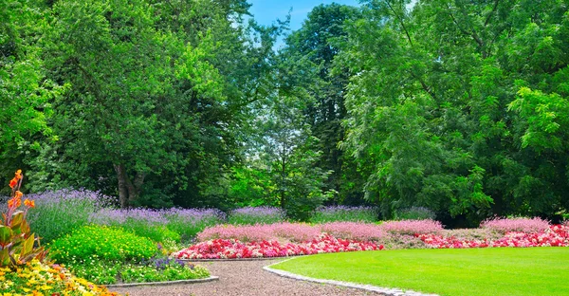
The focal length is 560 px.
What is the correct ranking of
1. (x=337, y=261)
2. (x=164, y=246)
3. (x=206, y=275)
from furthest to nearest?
1. (x=164, y=246)
2. (x=337, y=261)
3. (x=206, y=275)

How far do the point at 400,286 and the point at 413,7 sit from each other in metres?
19.3

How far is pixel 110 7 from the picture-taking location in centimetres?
1931

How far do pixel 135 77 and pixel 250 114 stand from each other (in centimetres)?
719

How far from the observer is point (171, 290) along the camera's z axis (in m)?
8.54

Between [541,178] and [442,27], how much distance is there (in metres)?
7.48

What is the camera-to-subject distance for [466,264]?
11.0m

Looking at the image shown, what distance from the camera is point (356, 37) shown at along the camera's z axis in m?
23.5

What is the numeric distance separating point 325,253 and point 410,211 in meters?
8.95

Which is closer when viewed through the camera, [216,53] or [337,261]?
[337,261]

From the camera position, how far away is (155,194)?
21047 millimetres

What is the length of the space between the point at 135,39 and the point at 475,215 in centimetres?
1544

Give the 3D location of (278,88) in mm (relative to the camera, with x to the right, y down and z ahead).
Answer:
(-280, -2689, 25609)

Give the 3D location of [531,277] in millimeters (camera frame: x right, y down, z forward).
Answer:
(3912, 2050, 8938)

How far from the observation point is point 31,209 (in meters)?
12.0

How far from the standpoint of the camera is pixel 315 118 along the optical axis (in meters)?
32.9

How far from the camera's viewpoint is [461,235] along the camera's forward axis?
16984 millimetres

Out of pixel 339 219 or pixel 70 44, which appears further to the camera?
pixel 339 219

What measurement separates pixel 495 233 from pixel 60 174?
1537cm

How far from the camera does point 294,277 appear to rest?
9.49 meters

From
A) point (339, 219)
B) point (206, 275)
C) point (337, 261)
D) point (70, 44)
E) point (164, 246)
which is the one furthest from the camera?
point (339, 219)

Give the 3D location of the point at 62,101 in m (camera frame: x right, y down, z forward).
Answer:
(-8.11, -1.68, 20.59)

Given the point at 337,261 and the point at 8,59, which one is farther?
the point at 8,59
